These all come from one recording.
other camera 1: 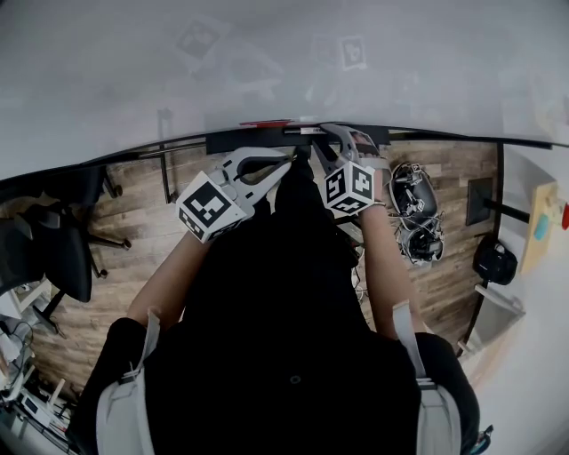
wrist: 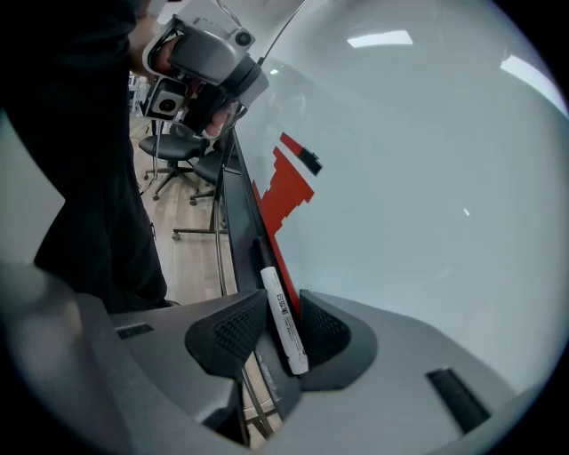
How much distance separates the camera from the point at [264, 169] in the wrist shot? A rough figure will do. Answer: Around 19 cm.
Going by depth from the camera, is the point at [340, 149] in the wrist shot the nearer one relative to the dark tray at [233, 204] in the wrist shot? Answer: yep
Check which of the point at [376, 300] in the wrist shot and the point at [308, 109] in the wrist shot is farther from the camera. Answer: I think the point at [308, 109] in the wrist shot.
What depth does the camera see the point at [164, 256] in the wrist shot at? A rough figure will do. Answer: It's about 77 cm away.
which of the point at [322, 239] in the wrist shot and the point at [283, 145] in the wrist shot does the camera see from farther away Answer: Looks like the point at [283, 145] in the wrist shot.
